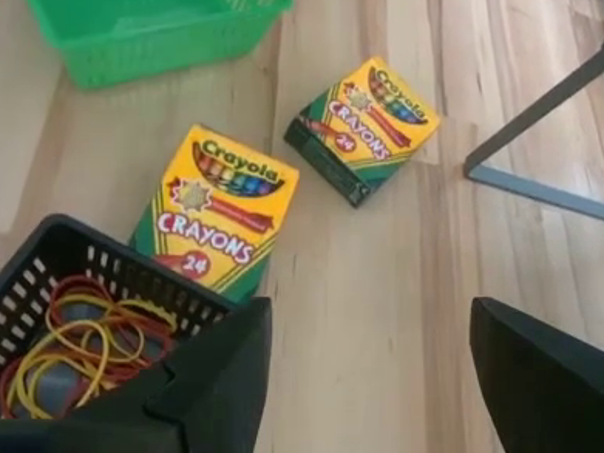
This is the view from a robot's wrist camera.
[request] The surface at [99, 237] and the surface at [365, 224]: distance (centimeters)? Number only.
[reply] 17.9
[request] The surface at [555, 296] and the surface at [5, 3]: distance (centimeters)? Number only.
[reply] 44.4
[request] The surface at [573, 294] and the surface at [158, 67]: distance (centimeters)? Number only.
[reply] 35.7
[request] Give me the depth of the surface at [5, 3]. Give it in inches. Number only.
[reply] 13.2
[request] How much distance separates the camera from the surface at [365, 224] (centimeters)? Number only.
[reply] 35.3
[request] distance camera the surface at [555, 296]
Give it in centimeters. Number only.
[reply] 38.1
